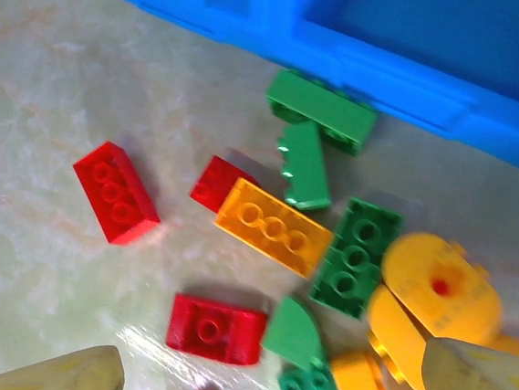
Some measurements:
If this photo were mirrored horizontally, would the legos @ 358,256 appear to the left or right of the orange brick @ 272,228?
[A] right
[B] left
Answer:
B
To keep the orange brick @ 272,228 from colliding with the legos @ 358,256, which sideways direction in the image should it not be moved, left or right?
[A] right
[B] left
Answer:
A
